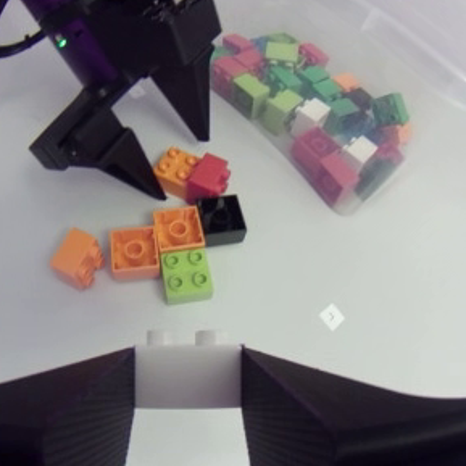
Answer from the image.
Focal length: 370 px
Tell me the width of the green brick at (x=184, y=263) in the real world. (Unit: centimetres) No need to be exact. Digits only.
3
Can you tell how far the green brick at (x=184, y=263) is from the camera (centimetres)? No need to be exact. Digits only.
25
